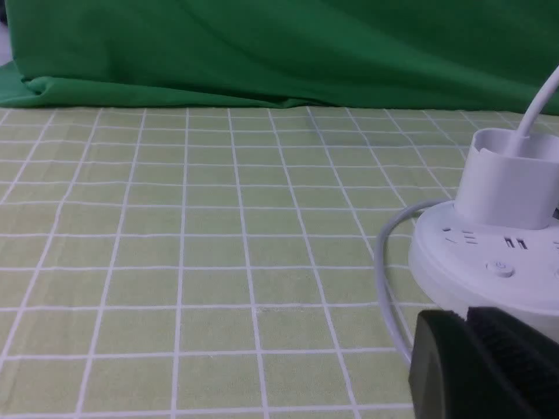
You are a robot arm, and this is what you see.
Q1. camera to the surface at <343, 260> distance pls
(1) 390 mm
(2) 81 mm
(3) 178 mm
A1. (1) 390 mm

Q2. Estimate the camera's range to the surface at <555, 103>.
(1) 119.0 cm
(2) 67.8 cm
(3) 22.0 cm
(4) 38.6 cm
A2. (2) 67.8 cm

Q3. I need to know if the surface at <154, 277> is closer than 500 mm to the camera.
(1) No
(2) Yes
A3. (2) Yes

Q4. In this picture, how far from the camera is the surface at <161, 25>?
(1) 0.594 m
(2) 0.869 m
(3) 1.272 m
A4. (1) 0.594 m

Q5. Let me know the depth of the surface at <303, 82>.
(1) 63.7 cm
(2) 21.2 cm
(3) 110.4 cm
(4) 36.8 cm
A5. (1) 63.7 cm

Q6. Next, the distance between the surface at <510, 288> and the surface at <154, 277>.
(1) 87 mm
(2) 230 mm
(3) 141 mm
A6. (2) 230 mm

